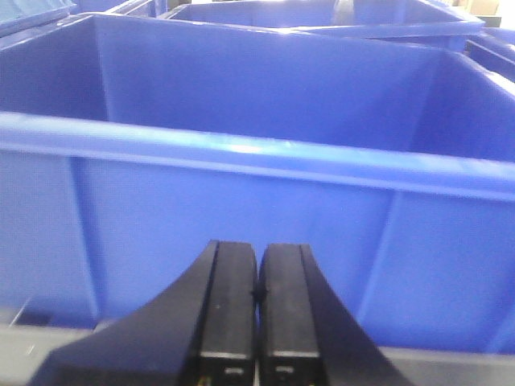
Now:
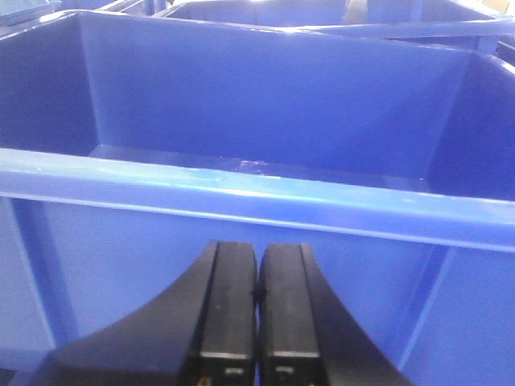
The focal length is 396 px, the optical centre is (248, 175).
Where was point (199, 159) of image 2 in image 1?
hidden
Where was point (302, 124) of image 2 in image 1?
[294, 114]
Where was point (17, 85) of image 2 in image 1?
[45, 77]
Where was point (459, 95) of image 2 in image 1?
[432, 88]
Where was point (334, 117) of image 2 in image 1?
[322, 108]
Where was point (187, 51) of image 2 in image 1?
[191, 49]
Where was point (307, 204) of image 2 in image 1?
[295, 157]
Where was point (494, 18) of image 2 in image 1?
[462, 20]
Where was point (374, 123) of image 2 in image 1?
[358, 113]
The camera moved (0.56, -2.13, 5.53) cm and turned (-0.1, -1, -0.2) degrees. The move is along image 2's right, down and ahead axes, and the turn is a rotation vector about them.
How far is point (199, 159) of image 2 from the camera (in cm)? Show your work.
In image 1: hidden, so can't triangulate
Depth ≈ 51.5 cm
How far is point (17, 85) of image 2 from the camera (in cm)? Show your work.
In image 1: (45, 77)
Lens distortion: small
Without the rotation = (45, 77) rotated by (0.1, 1, 0.2) degrees = (54, 76)
Disparity in x = 54 − 17 = 37 px
Pixels from centre = 54 − 248 = -194 px
Depth = (focal length × move right − pixels from centre × move ahead) ÷ disparity = (396 × 0.56 − (-194) × 5.53) ÷ 37 = (221.76 − (-1072.82)) ÷ 37 = 1294.58 ÷ 37 = 35.0 cm
